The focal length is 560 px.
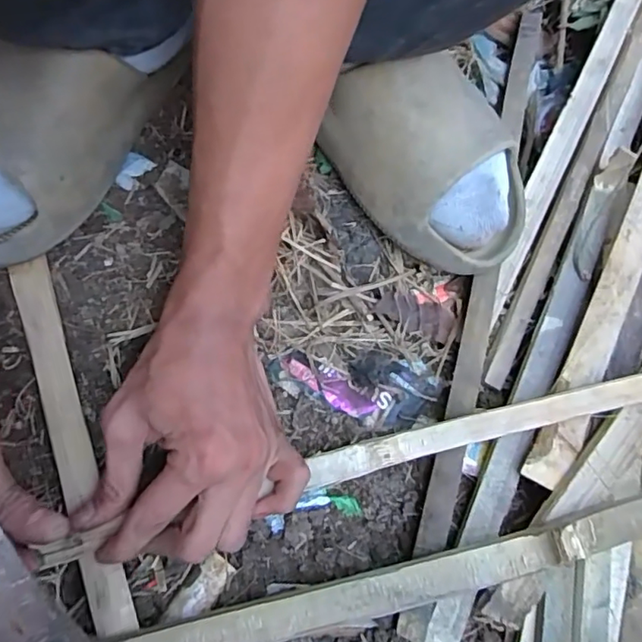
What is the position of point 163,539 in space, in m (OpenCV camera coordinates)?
(-0.079, 0.110, 0.280)

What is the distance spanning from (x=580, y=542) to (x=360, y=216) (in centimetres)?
24.1

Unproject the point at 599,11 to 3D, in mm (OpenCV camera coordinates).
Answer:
(233, -259, 466)

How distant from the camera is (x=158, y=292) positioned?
35.9cm

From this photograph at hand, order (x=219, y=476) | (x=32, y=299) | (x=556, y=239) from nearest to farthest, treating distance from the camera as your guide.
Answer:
(x=219, y=476) → (x=32, y=299) → (x=556, y=239)

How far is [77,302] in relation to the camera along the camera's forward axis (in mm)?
349

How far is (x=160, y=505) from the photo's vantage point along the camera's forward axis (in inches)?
10.58

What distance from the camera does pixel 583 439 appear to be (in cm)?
33.0

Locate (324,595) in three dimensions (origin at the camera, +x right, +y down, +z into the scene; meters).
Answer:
(0.002, 0.141, 0.287)

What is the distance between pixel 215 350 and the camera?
0.948ft

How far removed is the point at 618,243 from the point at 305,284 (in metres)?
0.21

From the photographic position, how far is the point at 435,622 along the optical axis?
30.2 cm

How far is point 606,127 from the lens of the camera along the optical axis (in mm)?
411

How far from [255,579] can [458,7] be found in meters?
0.32

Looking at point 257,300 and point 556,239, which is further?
point 556,239

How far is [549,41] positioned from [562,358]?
1.019 feet

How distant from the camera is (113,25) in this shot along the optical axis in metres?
0.32

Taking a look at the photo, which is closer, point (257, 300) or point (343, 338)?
point (257, 300)

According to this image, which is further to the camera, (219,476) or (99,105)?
(99,105)

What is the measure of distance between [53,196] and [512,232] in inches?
11.31

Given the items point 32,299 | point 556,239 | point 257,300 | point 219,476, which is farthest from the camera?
point 556,239

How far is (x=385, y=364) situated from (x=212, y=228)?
0.15 metres

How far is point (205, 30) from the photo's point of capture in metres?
0.24
